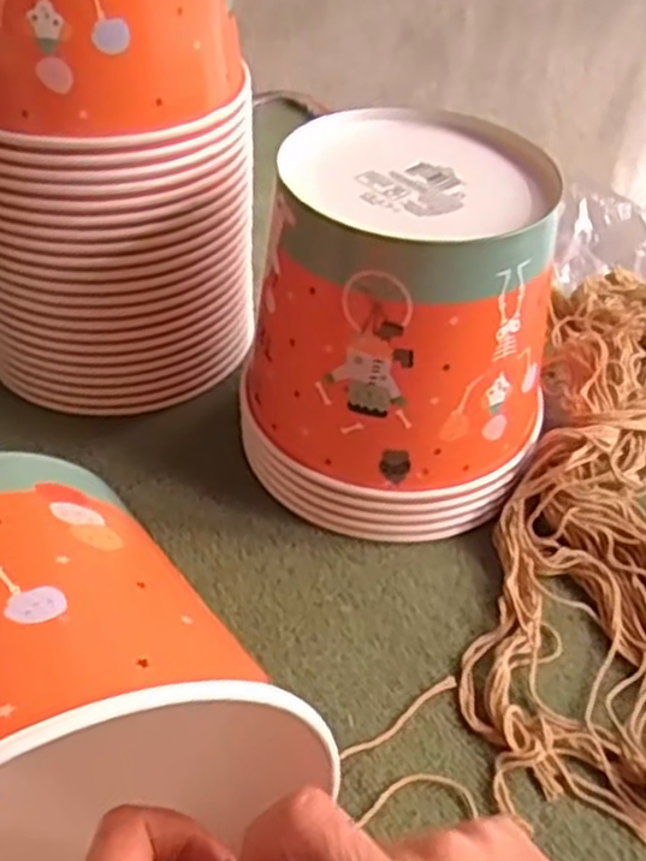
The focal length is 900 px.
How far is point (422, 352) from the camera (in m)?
0.383
